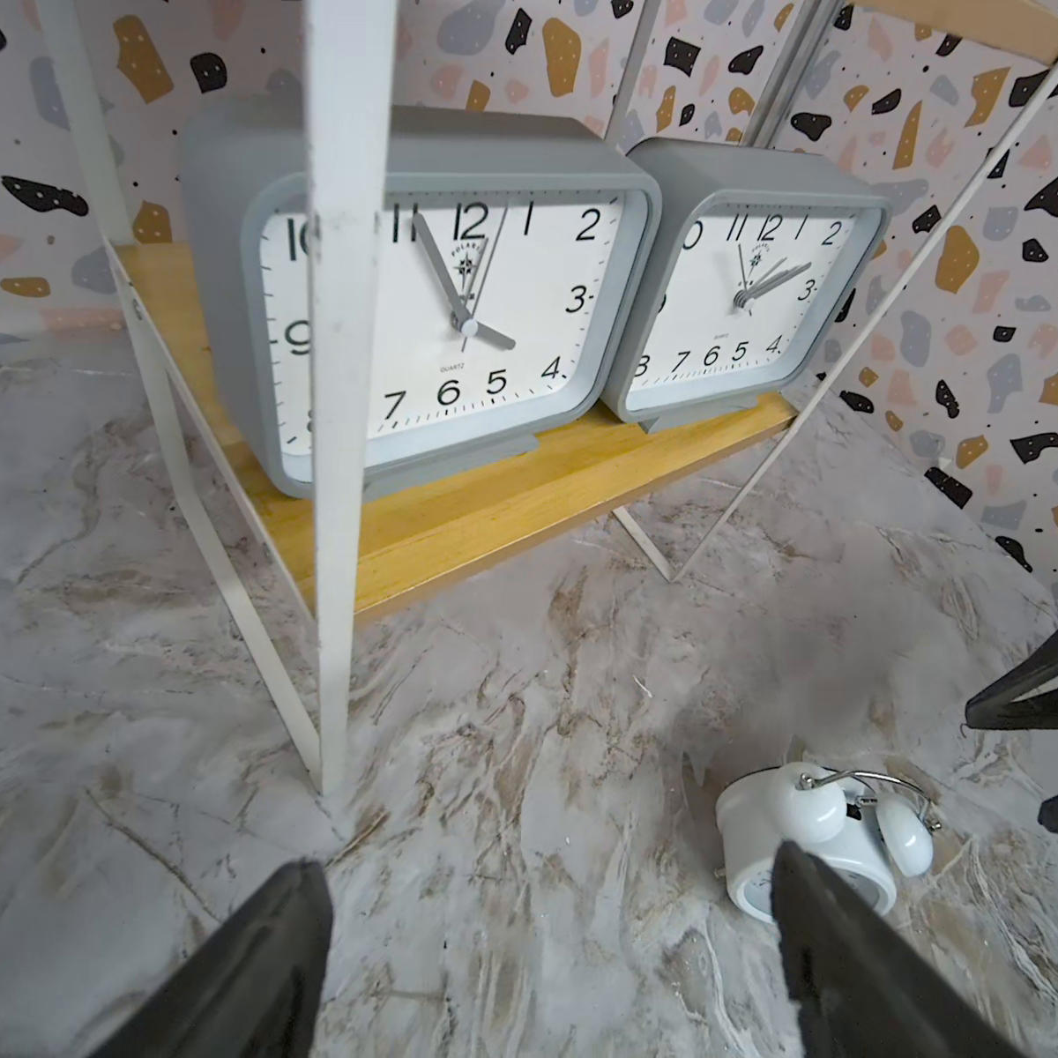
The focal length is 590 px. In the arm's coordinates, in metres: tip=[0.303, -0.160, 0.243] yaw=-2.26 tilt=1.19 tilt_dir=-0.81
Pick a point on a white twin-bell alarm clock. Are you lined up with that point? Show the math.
White twin-bell alarm clock: pixel (807, 802)
Where the gripper would land if it went straight down: (403, 1016)
Error right in the picture ≈ 0.168 m
Error up in the picture ≈ 0.073 m
Picture right, in the arm's axes = (cos(yaw), sin(yaw)) = (cos(-2.26), sin(-2.26)) = (-0.636, -0.772)
Picture up, in the arm's axes = (-sin(yaw), cos(yaw)) = (0.772, -0.636)
Move = error right × picture right + error up × picture up = 0.168 × (-0.636, -0.772) + 0.073 × (0.772, -0.636) = (-0.050, -0.176) m
Target = tip + move = (0.303, -0.160) + (-0.050, -0.176) = (0.253, -0.336) m
Distance to move = √((-0.050)² + (-0.176)²) = 0.183 m
Lined up (within 0.02 m)? 0.183 ≥ 0.02, so no
